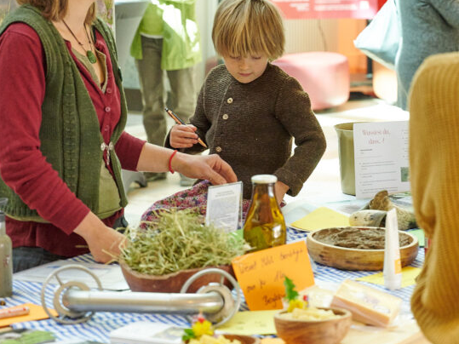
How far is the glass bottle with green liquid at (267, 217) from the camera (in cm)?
191.0
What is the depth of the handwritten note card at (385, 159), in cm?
260.2
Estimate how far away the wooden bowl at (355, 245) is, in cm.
203.9
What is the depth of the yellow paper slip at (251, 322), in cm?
170.1
